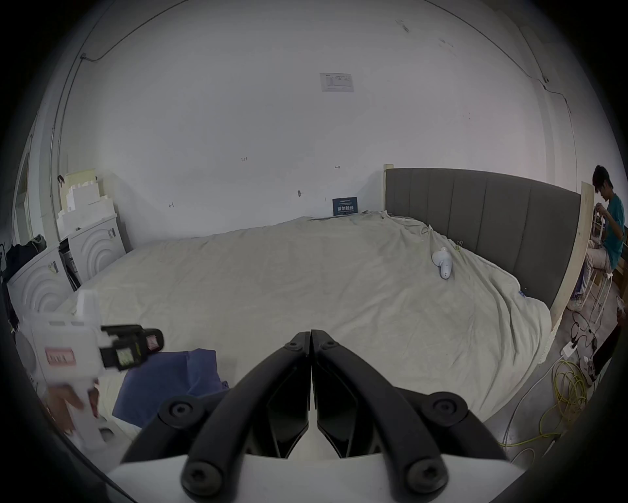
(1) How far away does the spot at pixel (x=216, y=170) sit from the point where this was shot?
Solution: About 107.2 cm.
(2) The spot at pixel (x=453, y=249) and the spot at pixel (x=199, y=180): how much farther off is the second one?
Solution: About 55.6 cm.
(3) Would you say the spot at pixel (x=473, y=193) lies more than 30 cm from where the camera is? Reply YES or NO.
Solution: YES.
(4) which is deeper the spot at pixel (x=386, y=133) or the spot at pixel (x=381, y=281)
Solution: The spot at pixel (x=386, y=133).
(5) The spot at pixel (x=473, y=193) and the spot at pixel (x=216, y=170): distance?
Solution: About 138.9 cm.
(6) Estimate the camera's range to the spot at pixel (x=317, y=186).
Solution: About 119.9 cm.
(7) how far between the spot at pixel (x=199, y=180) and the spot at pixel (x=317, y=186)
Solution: About 83.6 cm.
